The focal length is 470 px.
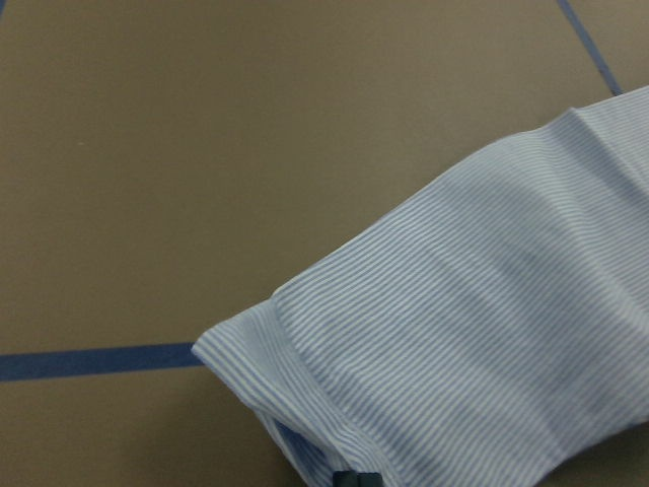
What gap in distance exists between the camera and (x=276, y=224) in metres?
0.224

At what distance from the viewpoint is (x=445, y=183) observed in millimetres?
256

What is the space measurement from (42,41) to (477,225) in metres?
0.251

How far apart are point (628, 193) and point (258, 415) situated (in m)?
0.252

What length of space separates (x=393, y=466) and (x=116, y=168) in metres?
0.178

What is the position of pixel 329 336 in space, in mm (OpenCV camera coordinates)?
(2, 37, 193)

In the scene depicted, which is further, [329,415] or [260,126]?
[260,126]

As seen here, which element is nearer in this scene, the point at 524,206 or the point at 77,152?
the point at 77,152

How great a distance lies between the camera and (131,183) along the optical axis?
0.220 metres

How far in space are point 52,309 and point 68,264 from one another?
0.020m

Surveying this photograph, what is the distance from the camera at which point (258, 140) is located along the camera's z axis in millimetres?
248

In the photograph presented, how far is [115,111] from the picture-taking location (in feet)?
0.785

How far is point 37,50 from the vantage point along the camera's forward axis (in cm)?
24.9

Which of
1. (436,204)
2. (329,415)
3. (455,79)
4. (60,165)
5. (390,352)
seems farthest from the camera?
(455,79)

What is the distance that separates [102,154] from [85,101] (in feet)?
0.117

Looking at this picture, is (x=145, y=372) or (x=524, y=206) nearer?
(x=145, y=372)

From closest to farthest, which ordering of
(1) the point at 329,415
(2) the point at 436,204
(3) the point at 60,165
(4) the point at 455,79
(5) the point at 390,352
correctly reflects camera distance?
(1) the point at 329,415 → (5) the point at 390,352 → (3) the point at 60,165 → (2) the point at 436,204 → (4) the point at 455,79

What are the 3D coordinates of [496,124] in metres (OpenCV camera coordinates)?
(0.106, -0.075, 0.291)

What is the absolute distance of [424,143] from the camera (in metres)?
0.271

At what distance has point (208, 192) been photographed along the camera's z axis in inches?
8.90

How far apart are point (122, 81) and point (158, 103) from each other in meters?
0.024

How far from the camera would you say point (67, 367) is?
0.176 metres

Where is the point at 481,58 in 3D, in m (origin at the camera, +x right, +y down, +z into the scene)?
(0.107, -0.129, 0.322)
